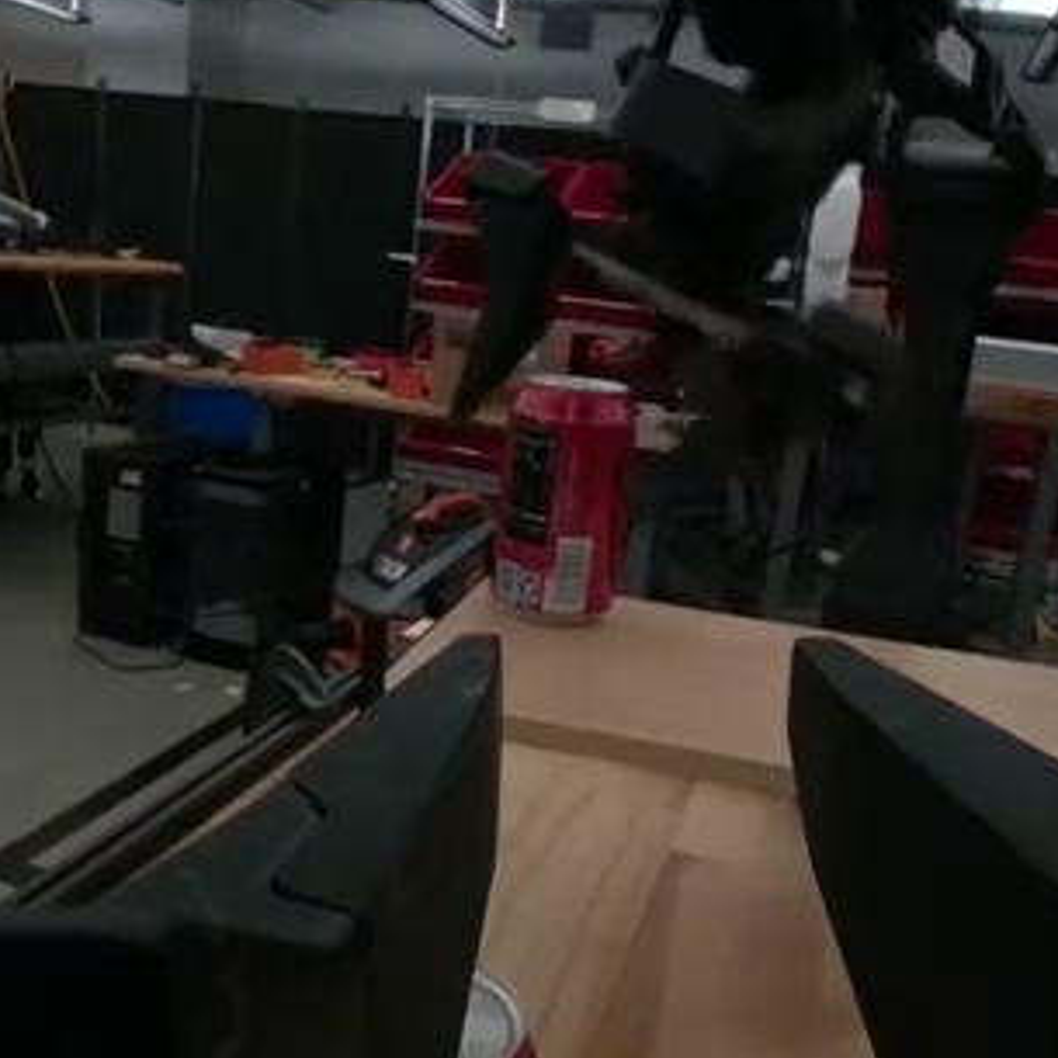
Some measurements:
Please work out how wide the red can seen at (x=570, y=424) is.
Approximately 6.1 cm.
Length of the red can seen at (x=570, y=424)?
It measures roughly 11.9 cm.
Checking: how far is the red can seen at (x=570, y=424) from my camera right now?
I'd say 55.8 cm.
